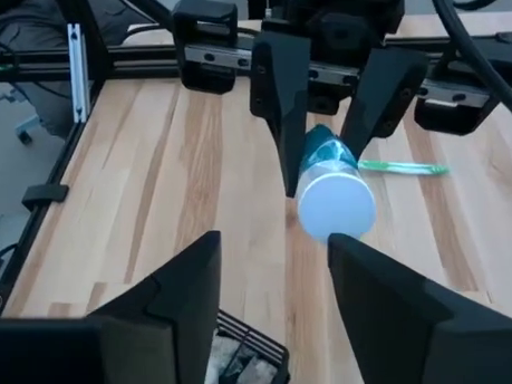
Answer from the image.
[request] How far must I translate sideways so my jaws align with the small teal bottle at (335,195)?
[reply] 0.7 inches to the right
